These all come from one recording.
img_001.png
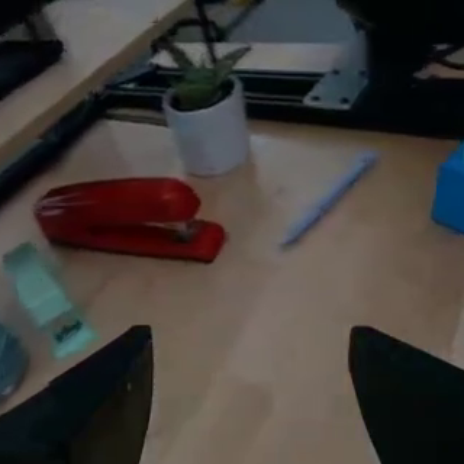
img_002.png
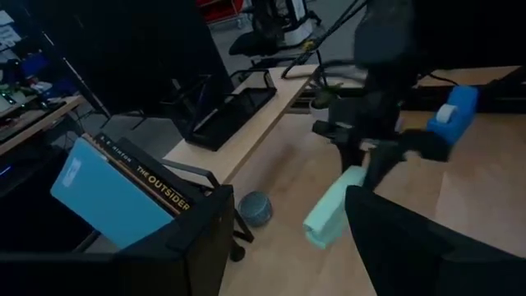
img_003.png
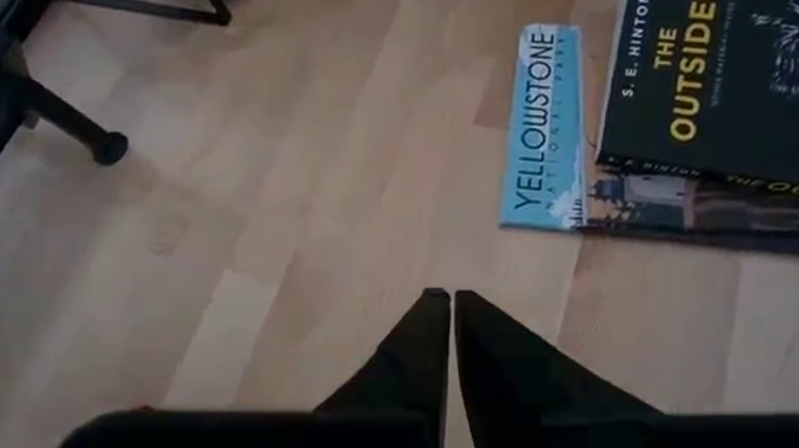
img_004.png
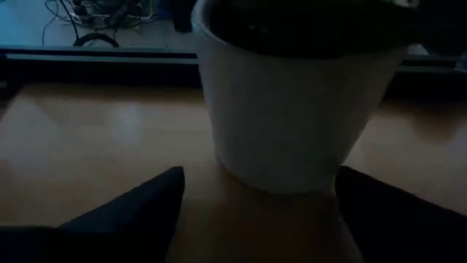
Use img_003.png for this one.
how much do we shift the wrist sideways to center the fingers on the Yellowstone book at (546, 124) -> right: 8.3 cm
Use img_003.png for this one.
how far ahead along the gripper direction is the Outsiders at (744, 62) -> 20.2 cm
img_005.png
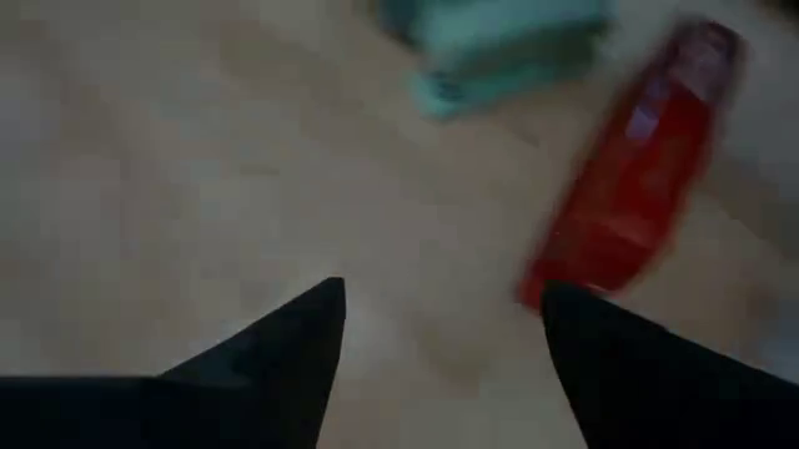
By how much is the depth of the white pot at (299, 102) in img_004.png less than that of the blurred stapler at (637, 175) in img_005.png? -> 8.4 cm
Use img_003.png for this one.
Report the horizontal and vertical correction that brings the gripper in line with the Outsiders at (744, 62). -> right: 19.4 cm, up: 5.3 cm
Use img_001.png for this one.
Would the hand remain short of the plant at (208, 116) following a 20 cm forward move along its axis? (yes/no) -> yes
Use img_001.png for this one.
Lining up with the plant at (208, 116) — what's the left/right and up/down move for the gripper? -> left: 1.1 cm, up: 3.7 cm
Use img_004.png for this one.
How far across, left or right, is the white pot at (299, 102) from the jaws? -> right: 0.9 cm
